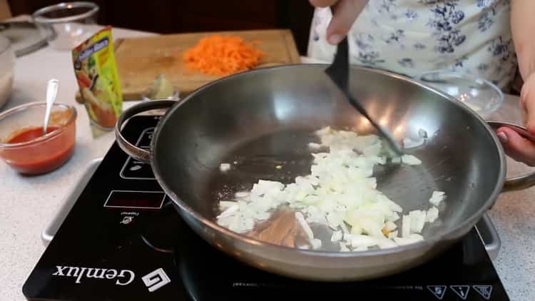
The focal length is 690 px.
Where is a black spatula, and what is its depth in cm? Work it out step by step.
Position in the image: (342, 84)
Opposite edges: (337, 47), (398, 155)
Apparent size = sqrt((398 - 337)^2 + (155 - 47)^2) = 124 px
Actual size ≈ 12.9 cm
Distance = focal length * actual size / apparent size = 690 * 12.9 / 124 = 71.8 cm
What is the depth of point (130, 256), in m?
0.592
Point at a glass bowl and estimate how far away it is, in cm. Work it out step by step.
Position in the image: (466, 90)
Opposite edges: (421, 73), (501, 103)
Apparent size = sqrt((501 - 421)^2 + (103 - 73)^2) = 85 px
Actual size ≈ 10.3 cm
Distance = focal length * actual size / apparent size = 690 * 10.3 / 85 = 83.6 cm
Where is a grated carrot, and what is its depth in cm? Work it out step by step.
Position in the image: (222, 55)
Opposite edges: (182, 58), (263, 53)
Apparent size = sqrt((263 - 182)^2 + (58 - 53)^2) = 81 px
Actual size ≈ 11.1 cm
Distance = focal length * actual size / apparent size = 690 * 11.1 / 81 = 94.6 cm
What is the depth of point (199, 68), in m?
0.946
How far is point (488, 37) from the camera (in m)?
0.869
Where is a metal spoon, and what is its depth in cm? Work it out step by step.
Position in the image: (50, 100)
Opposite edges: (43, 134), (54, 78)
Apparent size = sqrt((54 - 43)^2 + (134 - 78)^2) = 57 px
Actual size ≈ 6.1 cm
Distance = focal length * actual size / apparent size = 690 * 6.1 / 57 = 73.8 cm
